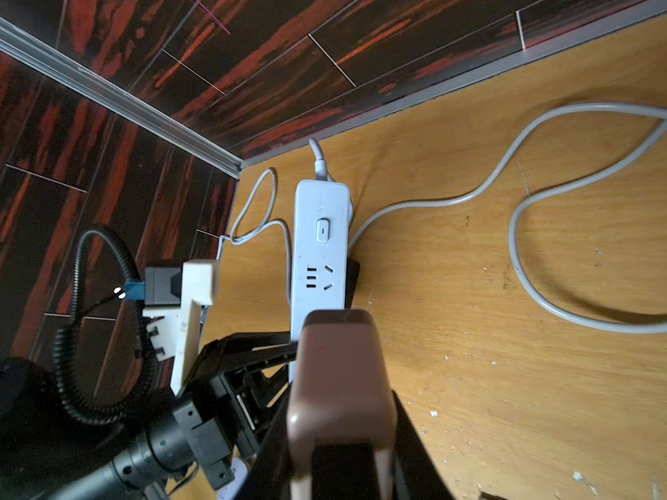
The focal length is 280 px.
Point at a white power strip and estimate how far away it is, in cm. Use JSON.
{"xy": [322, 198], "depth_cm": 22.6}
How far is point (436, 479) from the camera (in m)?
0.062
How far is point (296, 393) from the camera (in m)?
0.070
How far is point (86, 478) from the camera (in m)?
0.197
